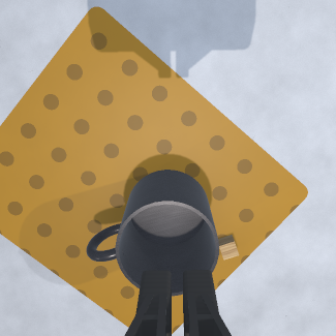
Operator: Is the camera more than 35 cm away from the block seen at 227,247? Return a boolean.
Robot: true
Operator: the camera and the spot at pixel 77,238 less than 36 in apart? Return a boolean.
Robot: true
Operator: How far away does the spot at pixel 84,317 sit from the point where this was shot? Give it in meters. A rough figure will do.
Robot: 0.49
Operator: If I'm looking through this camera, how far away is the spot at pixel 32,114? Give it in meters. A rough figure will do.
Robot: 0.43
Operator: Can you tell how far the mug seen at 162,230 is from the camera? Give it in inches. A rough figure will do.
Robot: 18
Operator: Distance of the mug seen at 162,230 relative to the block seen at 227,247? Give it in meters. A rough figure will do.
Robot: 0.07
